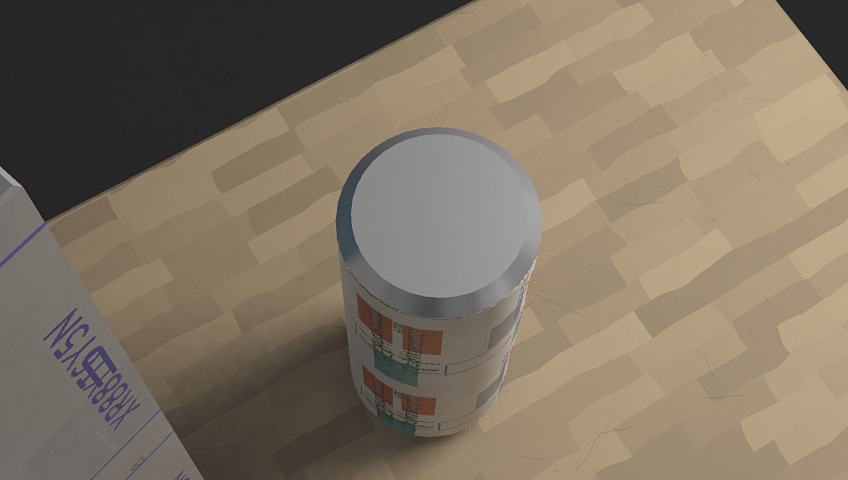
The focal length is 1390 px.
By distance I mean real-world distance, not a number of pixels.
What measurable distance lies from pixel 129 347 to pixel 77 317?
0.860 feet

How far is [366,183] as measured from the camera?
0.36 metres

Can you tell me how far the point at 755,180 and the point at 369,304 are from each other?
20.3 cm

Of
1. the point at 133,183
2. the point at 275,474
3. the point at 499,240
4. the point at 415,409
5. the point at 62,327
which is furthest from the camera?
the point at 133,183

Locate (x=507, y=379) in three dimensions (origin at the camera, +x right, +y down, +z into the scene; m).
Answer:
(0.029, 0.048, 0.477)

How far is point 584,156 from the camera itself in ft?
1.67

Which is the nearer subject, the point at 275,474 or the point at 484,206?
the point at 484,206

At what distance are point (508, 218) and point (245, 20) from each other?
101.7cm

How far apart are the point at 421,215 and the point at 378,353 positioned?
0.187 feet

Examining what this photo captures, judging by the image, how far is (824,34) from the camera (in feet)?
4.38

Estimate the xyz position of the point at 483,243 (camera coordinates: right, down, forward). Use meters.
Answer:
(0.015, 0.001, 0.351)

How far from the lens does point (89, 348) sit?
0.23 metres

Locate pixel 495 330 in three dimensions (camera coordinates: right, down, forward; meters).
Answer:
(0.019, 0.024, 0.373)

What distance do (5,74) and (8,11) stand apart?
0.223 feet

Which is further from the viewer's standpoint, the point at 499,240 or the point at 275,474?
the point at 275,474

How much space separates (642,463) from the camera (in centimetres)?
46.7

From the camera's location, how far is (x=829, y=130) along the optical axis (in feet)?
1.69

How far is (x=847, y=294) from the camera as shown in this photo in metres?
0.49

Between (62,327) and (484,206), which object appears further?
(484,206)

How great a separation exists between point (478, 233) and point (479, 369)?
0.06 meters

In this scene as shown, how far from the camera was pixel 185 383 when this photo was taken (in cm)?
47.4

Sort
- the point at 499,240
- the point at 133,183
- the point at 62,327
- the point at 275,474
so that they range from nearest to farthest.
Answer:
the point at 62,327 < the point at 499,240 < the point at 275,474 < the point at 133,183

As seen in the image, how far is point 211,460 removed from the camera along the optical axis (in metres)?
0.46
